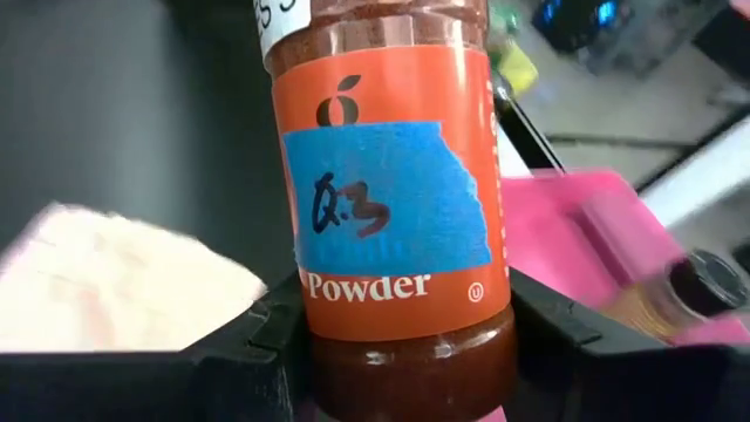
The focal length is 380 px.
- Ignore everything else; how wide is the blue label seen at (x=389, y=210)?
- approximately 3.3 cm
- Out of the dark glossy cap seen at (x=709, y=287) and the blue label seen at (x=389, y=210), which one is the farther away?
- the dark glossy cap
